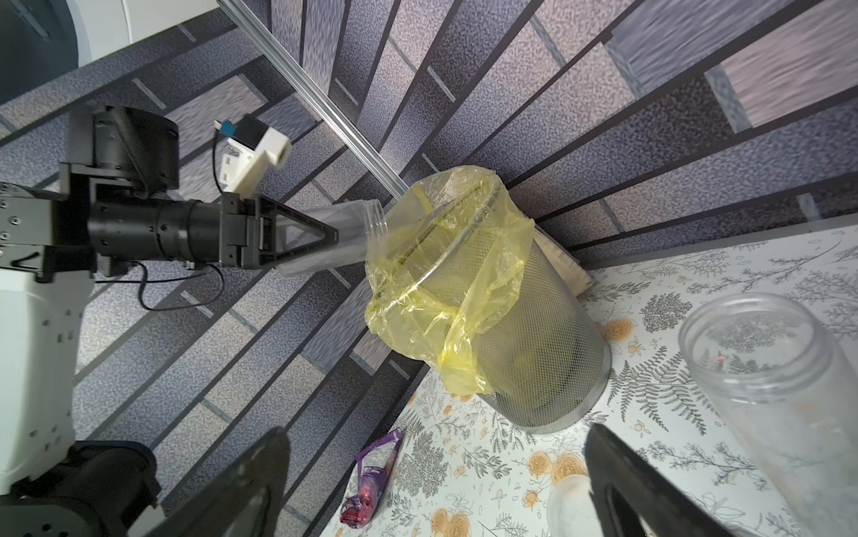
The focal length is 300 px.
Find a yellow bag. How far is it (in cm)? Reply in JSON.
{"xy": [445, 267], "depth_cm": 30.0}
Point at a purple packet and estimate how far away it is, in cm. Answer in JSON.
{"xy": [376, 459], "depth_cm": 60.8}
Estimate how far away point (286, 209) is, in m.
0.295
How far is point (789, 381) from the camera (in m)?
0.133
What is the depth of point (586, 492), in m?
0.320
